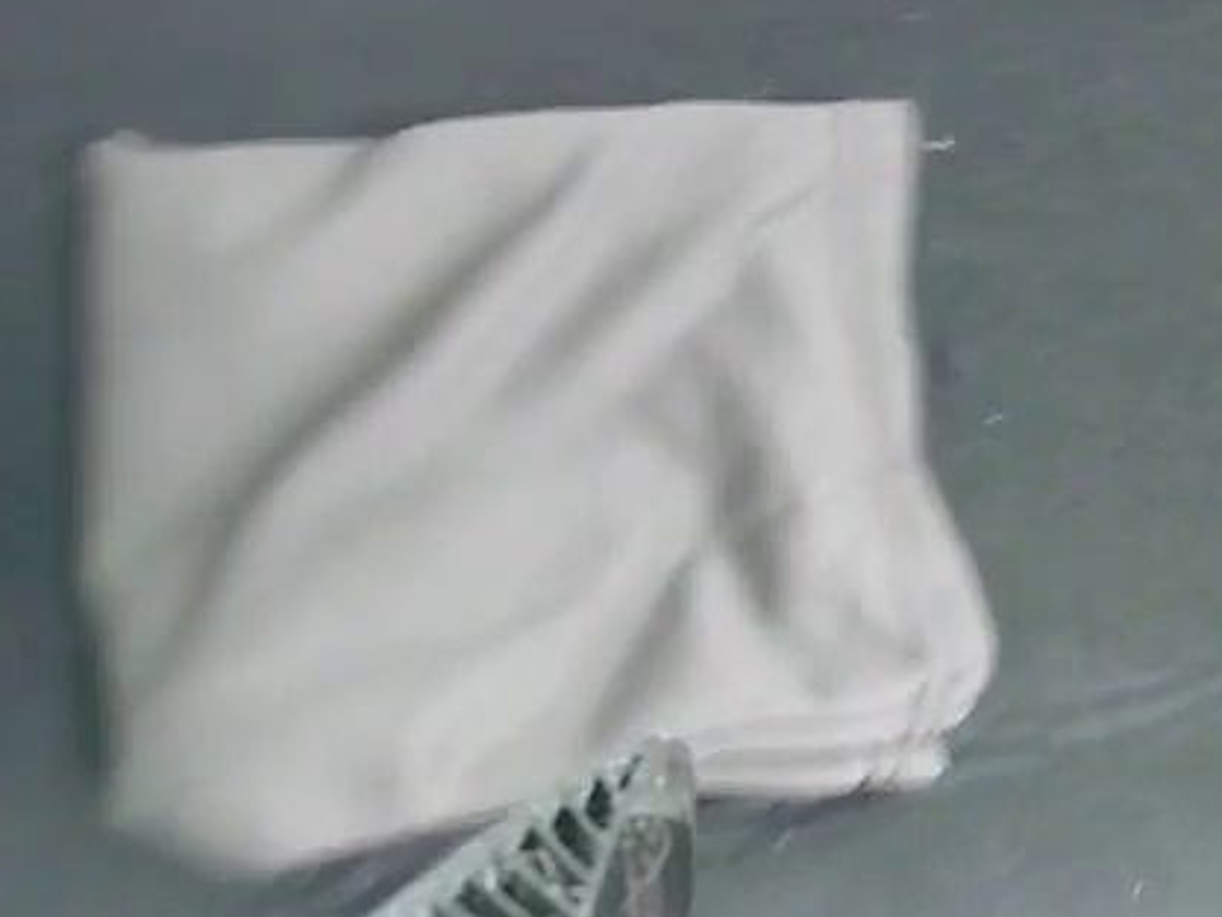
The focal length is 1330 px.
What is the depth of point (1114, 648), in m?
0.328
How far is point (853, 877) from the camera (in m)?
0.313
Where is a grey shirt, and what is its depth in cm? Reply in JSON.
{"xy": [509, 439], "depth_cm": 29.3}
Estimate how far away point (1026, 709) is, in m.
0.323
